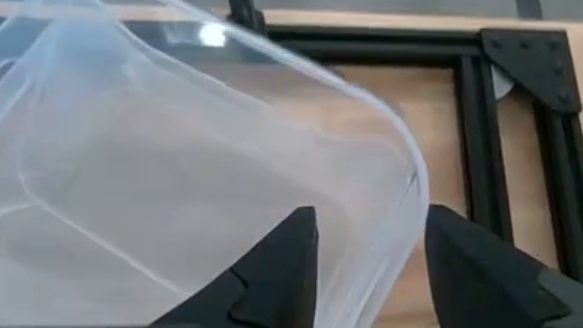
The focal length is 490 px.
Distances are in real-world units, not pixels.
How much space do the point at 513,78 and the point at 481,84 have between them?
21mm

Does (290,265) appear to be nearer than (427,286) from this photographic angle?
Yes

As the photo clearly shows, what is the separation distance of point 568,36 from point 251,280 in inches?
14.32

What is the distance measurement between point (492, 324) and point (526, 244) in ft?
0.85

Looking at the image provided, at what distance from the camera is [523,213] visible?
0.30 m

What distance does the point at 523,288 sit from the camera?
67 mm

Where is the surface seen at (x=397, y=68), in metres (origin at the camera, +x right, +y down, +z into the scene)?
(0.076, -0.068, 0.339)

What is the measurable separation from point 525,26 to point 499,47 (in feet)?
0.13

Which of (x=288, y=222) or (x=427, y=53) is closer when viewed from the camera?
(x=288, y=222)

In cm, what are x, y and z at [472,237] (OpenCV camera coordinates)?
(3.3, 1.3, 8.7)

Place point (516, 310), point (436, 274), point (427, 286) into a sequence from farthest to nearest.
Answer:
point (427, 286) → point (436, 274) → point (516, 310)

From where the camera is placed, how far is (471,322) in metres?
0.08

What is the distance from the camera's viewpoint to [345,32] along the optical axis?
0.33 m

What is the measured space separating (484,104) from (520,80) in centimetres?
2.9

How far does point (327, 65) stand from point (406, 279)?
15.1cm

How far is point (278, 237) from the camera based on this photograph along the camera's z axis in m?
0.09

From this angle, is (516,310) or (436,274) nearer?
(516,310)

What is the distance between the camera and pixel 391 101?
0.33 meters

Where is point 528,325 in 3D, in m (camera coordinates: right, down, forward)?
(0.030, 0.021, 0.061)

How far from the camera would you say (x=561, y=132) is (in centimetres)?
31.0

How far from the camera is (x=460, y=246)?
0.08 meters

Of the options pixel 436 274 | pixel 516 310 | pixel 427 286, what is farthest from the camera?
pixel 427 286

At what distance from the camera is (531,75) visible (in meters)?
0.31
